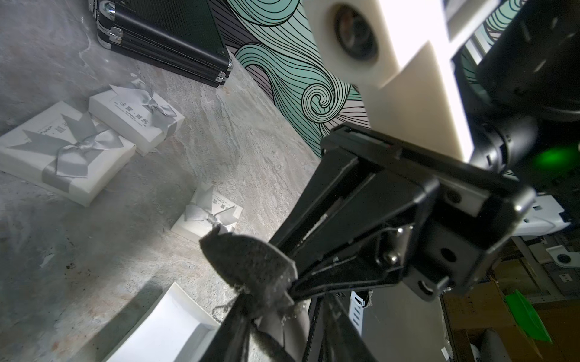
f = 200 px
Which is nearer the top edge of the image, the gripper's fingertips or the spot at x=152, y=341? the gripper's fingertips
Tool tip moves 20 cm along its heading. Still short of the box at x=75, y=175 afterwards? nope
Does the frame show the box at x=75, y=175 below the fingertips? nope
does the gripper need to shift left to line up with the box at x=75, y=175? yep
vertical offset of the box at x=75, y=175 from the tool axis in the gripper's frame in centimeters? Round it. up: 1 cm
